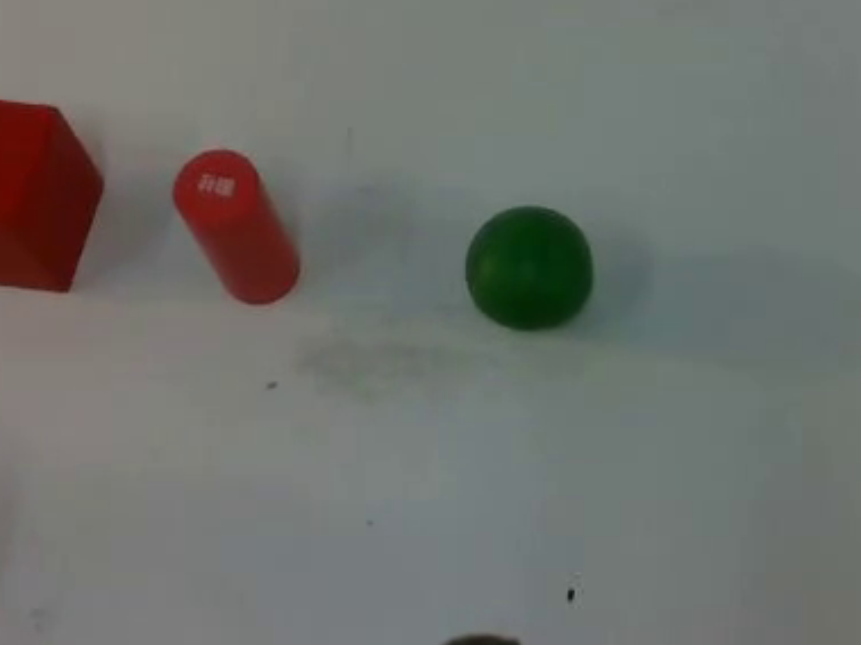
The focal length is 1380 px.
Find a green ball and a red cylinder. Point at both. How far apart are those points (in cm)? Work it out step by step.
Green ball: pixel (530, 262), depth ≈ 46.5 cm
Red cylinder: pixel (223, 203), depth ≈ 45.3 cm
Offset across the image ≈ 10.1 cm
Depth offset = 46.5 - 45.3 = 1.2 cm
Distance = √(offset across the image² + depth offset²) = √(10.1² + 1.2²) = 10.2 cm
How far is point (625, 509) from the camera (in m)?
0.465
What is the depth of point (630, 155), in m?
0.526
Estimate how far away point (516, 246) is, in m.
0.465
